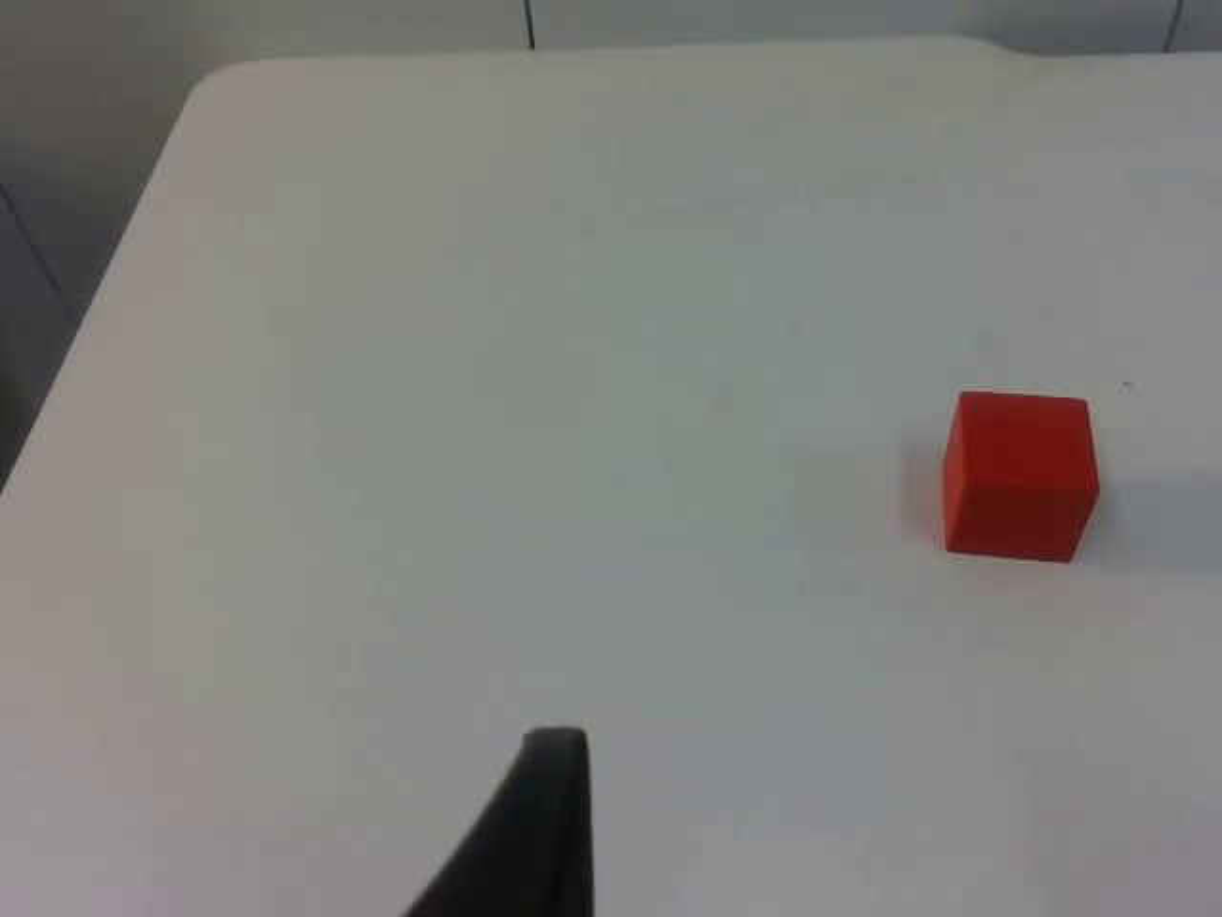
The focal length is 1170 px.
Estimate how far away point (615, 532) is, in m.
0.49
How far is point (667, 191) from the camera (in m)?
0.65
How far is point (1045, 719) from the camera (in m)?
0.43
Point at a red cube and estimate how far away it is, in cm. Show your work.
Pixel: (1020, 472)
Endpoints: (1015, 556), (1026, 396)
Size in pixels = sqrt((1026 - 1015)^2 + (556 - 396)^2) = 160 px
Real size ≈ 6.3 cm
Distance from the camera = focal length * real size / size in pixels = 1170 * 6.3 / 160 = 46.1 cm
